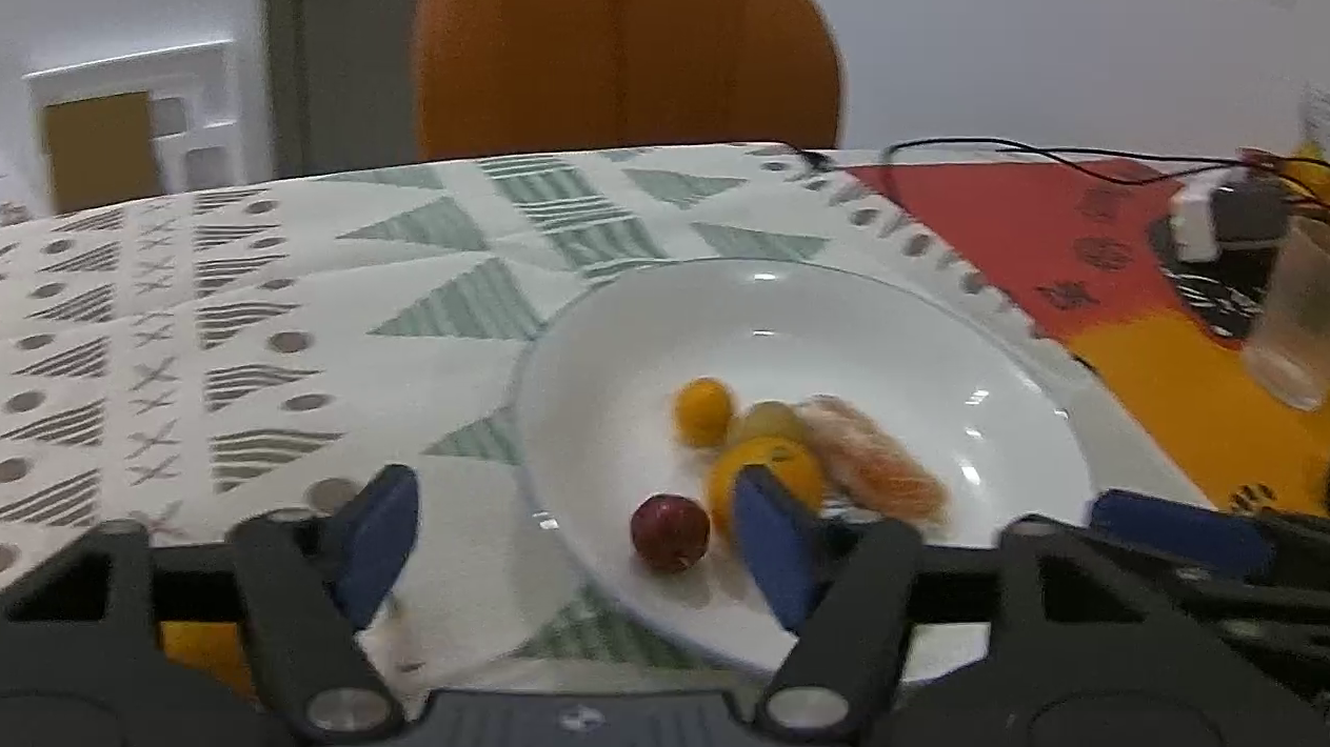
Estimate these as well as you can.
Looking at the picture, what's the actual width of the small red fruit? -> 2.4 cm
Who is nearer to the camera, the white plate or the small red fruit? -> The small red fruit
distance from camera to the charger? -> 45.3 cm
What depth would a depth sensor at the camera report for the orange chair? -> 77.1 cm
